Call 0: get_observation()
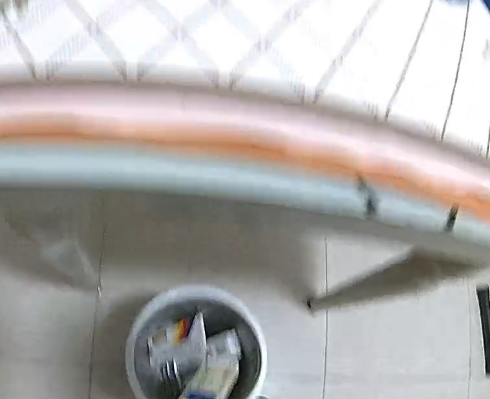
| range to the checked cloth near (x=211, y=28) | 32.2 centimetres. |
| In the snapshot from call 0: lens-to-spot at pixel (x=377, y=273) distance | 70.3 centimetres. |
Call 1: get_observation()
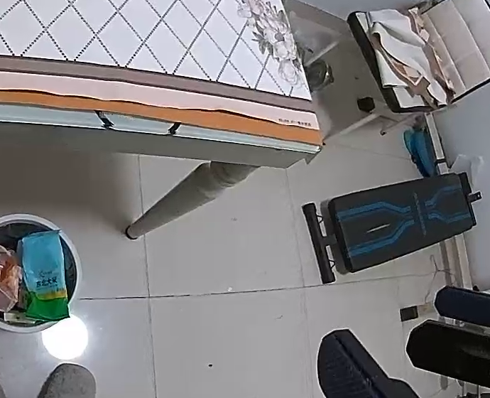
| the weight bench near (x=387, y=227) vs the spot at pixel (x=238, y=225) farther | The weight bench near (x=387, y=227). |
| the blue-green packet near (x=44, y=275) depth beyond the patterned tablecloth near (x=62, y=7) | 28.5 centimetres. |
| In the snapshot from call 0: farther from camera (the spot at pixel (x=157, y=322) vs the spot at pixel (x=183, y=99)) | The spot at pixel (x=157, y=322). |
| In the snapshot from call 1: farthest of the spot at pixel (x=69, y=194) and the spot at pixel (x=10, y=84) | The spot at pixel (x=69, y=194). |
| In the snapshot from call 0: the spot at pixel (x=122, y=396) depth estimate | 79.2 centimetres. |
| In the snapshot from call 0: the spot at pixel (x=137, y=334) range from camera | 62.9 centimetres. |
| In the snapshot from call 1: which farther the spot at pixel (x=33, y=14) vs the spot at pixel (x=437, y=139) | The spot at pixel (x=437, y=139). |
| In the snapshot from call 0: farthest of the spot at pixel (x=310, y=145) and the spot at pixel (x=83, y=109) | The spot at pixel (x=310, y=145). |
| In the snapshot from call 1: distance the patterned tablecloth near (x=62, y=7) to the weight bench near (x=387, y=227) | 151.4 centimetres. |
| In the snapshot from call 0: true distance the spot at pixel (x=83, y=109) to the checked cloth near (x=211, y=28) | 13.7 centimetres. |
